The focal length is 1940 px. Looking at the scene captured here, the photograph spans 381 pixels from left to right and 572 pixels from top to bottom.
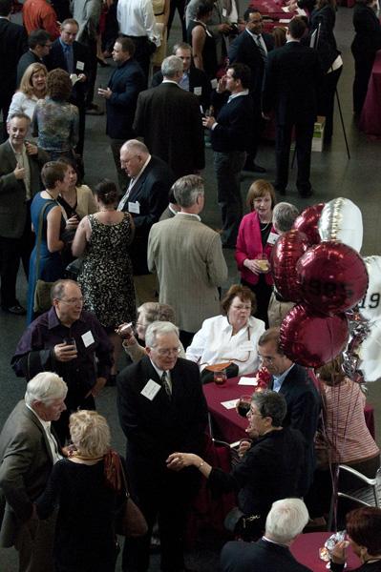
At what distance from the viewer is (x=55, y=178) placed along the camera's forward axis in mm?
12284

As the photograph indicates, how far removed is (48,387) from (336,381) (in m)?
1.89

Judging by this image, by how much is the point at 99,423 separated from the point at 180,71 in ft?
24.2

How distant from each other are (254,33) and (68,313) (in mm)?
9228

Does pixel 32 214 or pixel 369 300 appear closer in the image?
pixel 369 300

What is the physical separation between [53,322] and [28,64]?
6592 millimetres

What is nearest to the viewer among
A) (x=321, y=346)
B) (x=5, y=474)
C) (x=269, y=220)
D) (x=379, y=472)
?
(x=321, y=346)

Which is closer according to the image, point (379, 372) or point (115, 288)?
point (379, 372)

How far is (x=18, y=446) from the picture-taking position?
8.89 meters

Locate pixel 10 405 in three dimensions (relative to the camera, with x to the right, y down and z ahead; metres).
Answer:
(-1.15, 0.76, 12.37)

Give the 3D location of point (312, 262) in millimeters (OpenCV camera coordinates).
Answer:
(423, -81, 6722)

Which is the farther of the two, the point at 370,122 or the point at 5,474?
the point at 370,122

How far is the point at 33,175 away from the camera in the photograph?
45.4 ft

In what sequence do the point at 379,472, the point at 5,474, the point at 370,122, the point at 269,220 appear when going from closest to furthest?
the point at 5,474, the point at 379,472, the point at 269,220, the point at 370,122

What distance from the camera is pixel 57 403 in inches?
357

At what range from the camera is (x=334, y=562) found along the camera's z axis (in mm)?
8527

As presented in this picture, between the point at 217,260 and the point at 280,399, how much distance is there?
123 inches

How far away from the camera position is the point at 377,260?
312 inches

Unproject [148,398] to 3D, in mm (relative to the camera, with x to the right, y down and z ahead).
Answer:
(-202, 539, 9318)

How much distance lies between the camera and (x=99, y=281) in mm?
12469

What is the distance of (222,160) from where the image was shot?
16.2 m

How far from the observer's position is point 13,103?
15530 millimetres

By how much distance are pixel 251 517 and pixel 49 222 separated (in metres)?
3.67
